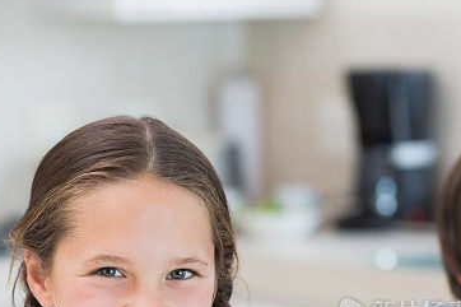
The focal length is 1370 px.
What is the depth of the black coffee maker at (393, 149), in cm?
340.6
